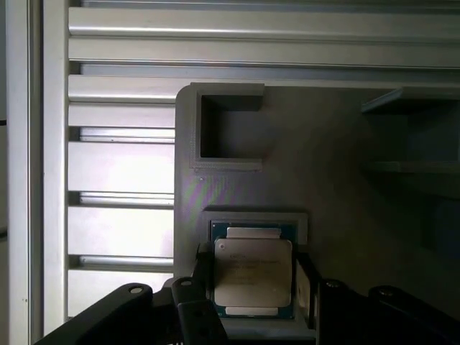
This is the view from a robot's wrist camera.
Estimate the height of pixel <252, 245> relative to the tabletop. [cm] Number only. 2.0
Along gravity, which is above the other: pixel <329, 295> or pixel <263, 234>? pixel <329, 295>
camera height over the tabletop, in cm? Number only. 17.2
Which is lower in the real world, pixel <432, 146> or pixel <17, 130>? pixel <17, 130>
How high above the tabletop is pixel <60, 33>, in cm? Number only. 0.0
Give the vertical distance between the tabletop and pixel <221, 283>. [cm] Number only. 2.1
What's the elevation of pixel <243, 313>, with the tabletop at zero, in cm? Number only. 1.9
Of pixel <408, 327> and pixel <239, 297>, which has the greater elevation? pixel <408, 327>
